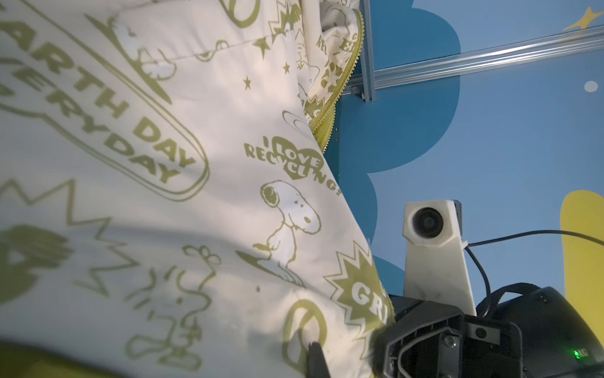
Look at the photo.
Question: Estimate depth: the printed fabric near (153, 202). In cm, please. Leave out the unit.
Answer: 8.5

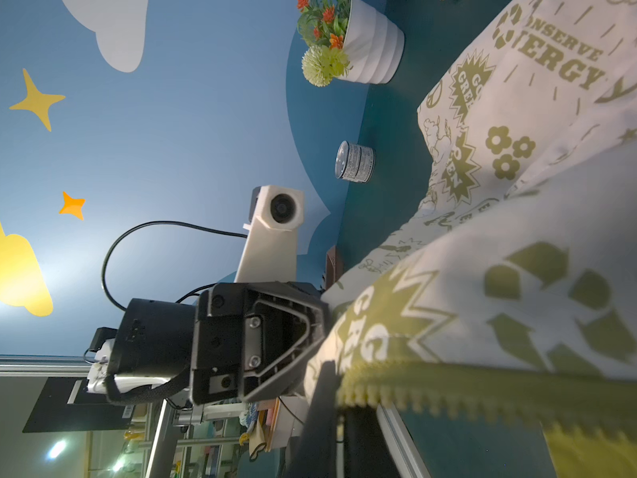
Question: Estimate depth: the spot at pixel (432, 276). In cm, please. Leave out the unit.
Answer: 7.2

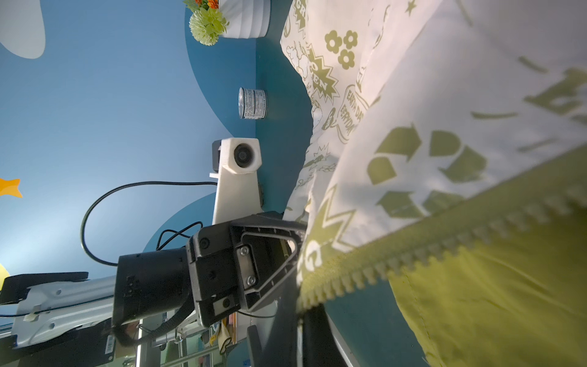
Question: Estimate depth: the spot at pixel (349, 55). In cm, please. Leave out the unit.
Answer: 18.7

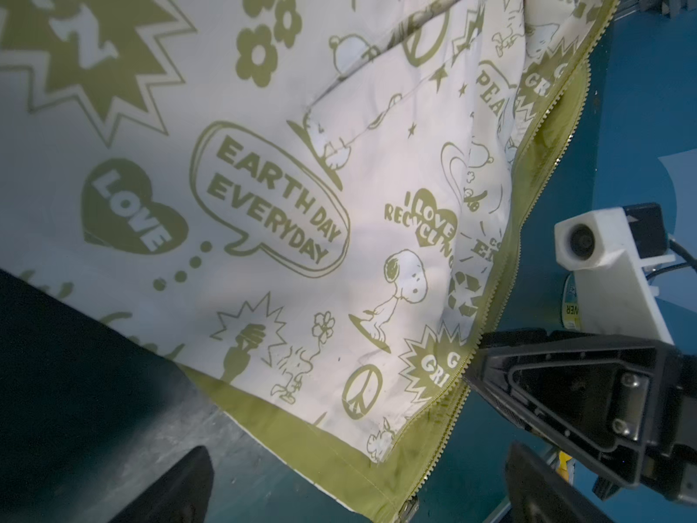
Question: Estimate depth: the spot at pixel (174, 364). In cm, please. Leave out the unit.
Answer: 11.0

